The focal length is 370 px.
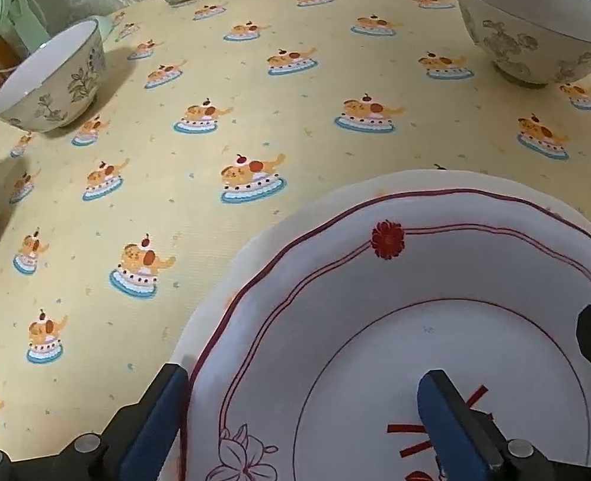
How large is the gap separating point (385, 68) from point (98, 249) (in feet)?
0.76

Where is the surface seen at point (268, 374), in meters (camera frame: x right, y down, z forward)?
(-0.009, 0.044, 0.114)

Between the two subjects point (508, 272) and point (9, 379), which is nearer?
point (508, 272)

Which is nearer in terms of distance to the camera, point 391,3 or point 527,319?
point 527,319

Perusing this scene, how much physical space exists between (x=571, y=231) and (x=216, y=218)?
0.17m

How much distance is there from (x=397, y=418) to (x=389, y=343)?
2.8cm

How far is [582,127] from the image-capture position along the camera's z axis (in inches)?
7.45

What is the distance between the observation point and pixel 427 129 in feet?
0.67

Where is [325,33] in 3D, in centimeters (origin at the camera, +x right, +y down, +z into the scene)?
(2.5, -17.7, 27.4)

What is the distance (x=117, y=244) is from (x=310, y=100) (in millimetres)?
156

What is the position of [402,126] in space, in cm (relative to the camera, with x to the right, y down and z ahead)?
(6.5, -7.1, 20.9)

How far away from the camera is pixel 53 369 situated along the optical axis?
0.18 metres

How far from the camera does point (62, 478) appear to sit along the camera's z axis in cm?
5.4

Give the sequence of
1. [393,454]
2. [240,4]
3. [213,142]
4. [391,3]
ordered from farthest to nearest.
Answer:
[240,4], [391,3], [213,142], [393,454]

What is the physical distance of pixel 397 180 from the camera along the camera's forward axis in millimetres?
138

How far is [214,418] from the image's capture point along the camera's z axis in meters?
0.10

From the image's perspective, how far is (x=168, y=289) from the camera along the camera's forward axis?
0.18 m

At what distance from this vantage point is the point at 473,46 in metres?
0.24

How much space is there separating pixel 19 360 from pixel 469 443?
0.26 meters

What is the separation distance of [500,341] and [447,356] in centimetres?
2.3

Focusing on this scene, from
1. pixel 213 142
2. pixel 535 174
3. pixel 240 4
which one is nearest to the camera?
pixel 535 174

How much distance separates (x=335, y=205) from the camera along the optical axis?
138mm

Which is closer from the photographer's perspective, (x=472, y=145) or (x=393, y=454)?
(x=393, y=454)
